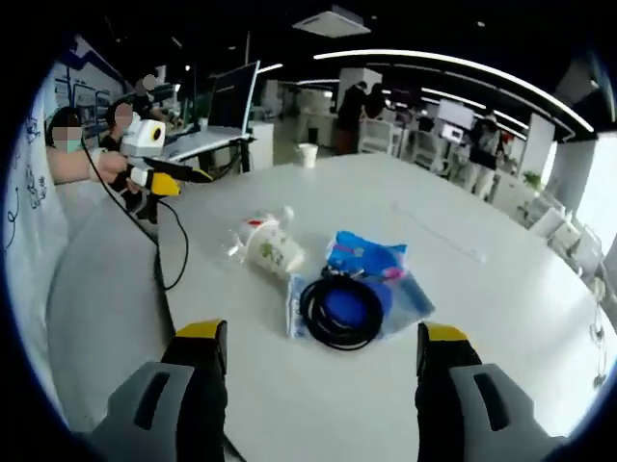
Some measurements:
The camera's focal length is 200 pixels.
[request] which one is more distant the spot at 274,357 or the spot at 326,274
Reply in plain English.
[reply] I think the spot at 326,274.
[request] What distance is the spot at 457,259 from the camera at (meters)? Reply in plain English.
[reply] 0.391 m or so.
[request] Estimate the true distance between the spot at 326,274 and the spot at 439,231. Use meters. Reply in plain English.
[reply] Approximately 0.360 m.
